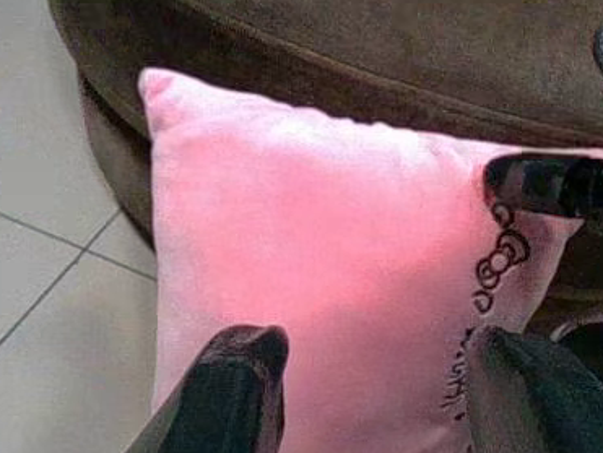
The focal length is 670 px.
Depth to the pillow at pixel column 332, row 307, please. Report lengths in metres.
=> 0.372m
Along the camera's viewing axis, how much farther is the spot at pixel column 374, row 383 than the spot at pixel column 542, row 179 in metres?
=> 0.058m
From the spot at pixel column 366, row 236, how far is the pillow at pixel column 332, row 307 in metres?
=> 0.045m
Which is the more faraway one, the spot at pixel column 88, row 0 or the spot at pixel column 366, row 236?
=> the spot at pixel column 88, row 0
Report the depth value at the spot at pixel column 426, row 317. Report lengths in metres.
=> 0.370m
Depth reading at the spot at pixel column 228, row 422 in metres?
=> 0.069m
